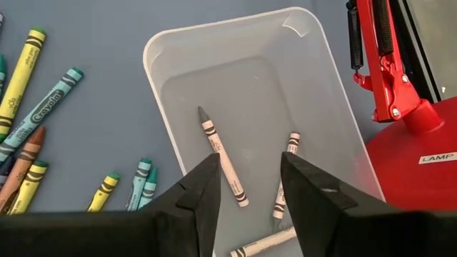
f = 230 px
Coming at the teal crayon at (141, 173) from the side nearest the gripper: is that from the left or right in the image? Right
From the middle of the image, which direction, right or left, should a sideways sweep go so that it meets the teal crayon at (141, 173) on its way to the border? Left
